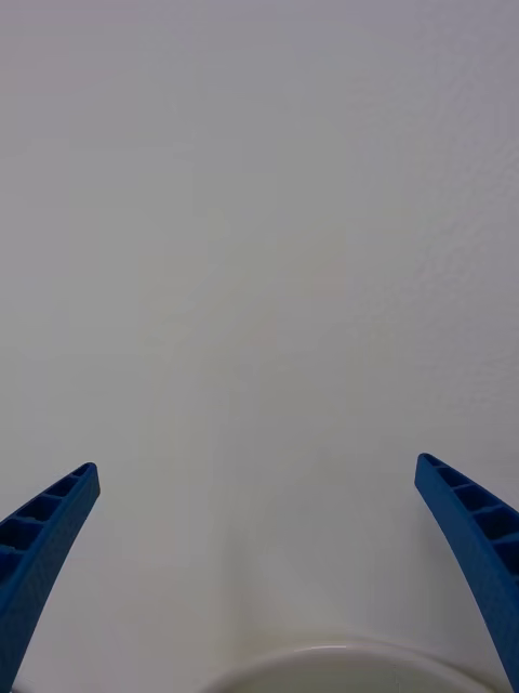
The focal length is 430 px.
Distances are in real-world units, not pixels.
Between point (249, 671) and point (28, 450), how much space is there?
19.0cm

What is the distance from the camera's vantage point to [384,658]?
20.7 centimetres

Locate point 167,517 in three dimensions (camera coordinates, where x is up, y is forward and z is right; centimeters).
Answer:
(-9.9, 24.7, -5.3)

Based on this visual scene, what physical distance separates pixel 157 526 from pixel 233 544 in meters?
0.05

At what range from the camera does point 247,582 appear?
0.756 ft

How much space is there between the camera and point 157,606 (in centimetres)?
26.0

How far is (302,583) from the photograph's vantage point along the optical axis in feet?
0.73

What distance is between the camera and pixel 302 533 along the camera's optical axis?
0.22 metres

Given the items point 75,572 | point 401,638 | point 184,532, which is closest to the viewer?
point 401,638

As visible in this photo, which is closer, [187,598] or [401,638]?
[401,638]

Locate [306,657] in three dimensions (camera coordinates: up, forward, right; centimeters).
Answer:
(-16.3, 22.1, 2.6)

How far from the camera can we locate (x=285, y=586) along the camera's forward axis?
0.736ft

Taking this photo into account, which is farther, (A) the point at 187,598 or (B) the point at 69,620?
(B) the point at 69,620

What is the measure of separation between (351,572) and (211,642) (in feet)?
0.33

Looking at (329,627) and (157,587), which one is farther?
(157,587)

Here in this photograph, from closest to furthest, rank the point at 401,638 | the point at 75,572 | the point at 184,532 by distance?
1. the point at 401,638
2. the point at 184,532
3. the point at 75,572

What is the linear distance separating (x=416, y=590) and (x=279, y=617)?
0.248ft

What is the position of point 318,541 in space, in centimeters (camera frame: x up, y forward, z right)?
(-10.0, 21.8, 3.1)

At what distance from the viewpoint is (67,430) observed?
0.27 m

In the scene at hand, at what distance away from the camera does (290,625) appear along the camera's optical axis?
227 mm

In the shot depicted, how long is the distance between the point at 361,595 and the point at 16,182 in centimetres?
32.6

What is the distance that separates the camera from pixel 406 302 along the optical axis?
19.8 cm

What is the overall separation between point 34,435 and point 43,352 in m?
0.06
